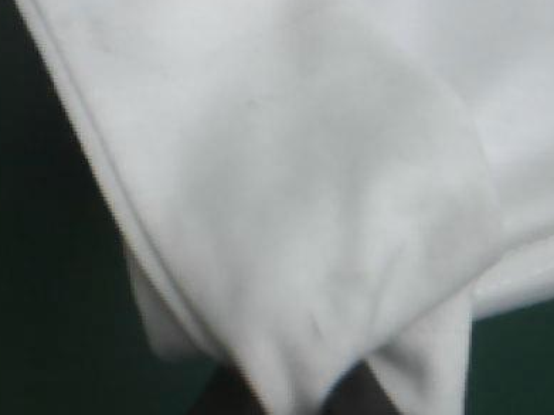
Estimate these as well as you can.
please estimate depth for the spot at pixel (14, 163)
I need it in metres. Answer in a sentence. The image puts the spot at pixel (14, 163) at a depth of 0.222 metres.
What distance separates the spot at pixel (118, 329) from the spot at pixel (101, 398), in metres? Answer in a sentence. The distance separating the spot at pixel (118, 329) and the spot at pixel (101, 398) is roughly 0.025 metres.
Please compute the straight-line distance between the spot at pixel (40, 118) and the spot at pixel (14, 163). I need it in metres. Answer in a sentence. The spot at pixel (40, 118) and the spot at pixel (14, 163) are 0.016 metres apart.
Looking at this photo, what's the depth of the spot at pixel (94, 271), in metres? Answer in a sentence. Along the camera's viewing axis, the spot at pixel (94, 271) is 0.233 metres out.
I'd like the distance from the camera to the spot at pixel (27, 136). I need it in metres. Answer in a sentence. From where the picture was taken, the spot at pixel (27, 136) is about 0.221 metres away.
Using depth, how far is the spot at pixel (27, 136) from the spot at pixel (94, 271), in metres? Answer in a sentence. The distance separating the spot at pixel (27, 136) and the spot at pixel (94, 271) is roughly 0.048 metres.
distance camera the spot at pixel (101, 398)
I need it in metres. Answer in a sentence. Along the camera's viewing axis, the spot at pixel (101, 398) is 0.241 metres out.
